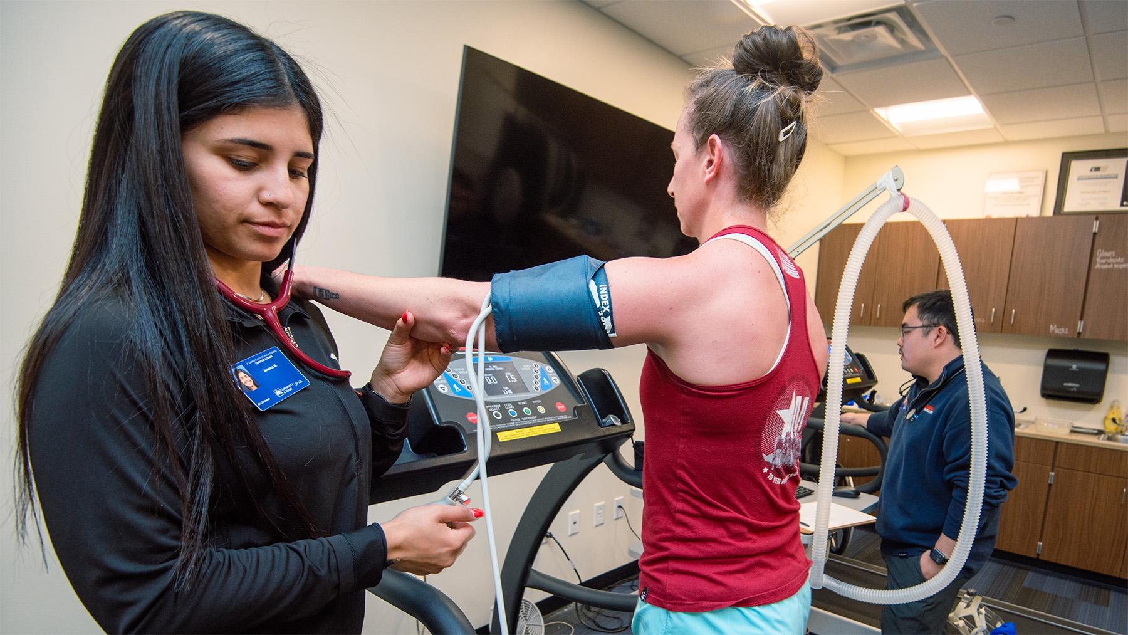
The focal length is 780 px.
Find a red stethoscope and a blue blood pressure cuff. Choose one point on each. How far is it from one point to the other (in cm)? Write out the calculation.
Red stethoscope: at (276, 323), depth ~ 86.8 cm
Blue blood pressure cuff: at (553, 307), depth ~ 82.9 cm
Gap across the image ~ 31.0 cm
Depth gap = 86.8 - 82.9 = 3.9 cm
Total distance = sqrt(gap across the image**2 + depth gap**2) = sqrt(31.0**2 + 3.9**2) = 31.2 cm
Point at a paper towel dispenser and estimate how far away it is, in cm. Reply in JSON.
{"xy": [1074, 375], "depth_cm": 364.0}
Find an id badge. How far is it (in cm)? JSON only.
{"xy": [267, 378], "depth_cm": 81.8}
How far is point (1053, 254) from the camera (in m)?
3.553
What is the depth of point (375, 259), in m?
1.987
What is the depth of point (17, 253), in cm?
139.1
